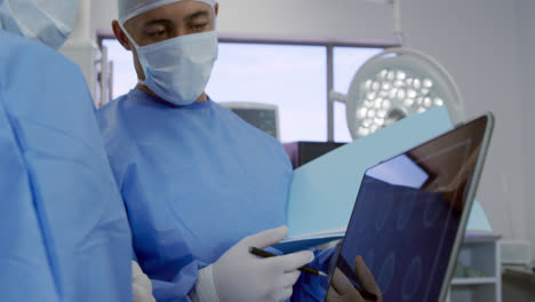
1. width of the surgical mask @ column 178, row 65?
(1) 0.52 m (2) 0.15 m (3) 0.28 m
2
2. Estimate the physical length of the stylus pen @ column 273, row 255 from the picture.
(1) 0.21 m (2) 0.13 m
2
